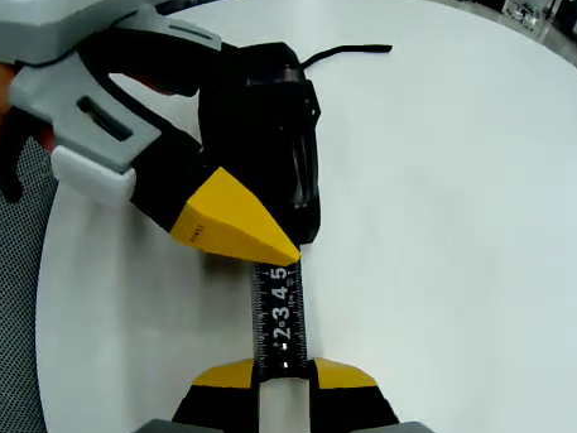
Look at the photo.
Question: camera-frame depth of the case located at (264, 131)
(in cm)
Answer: roughly 9.0 cm

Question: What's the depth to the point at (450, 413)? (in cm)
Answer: roughly 9.8 cm

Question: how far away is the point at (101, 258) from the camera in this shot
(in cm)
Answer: roughly 14.9 cm

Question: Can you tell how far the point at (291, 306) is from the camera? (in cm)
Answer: roughly 11.5 cm

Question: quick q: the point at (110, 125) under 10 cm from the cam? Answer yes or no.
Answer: yes

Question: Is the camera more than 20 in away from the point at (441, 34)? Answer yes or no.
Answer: no

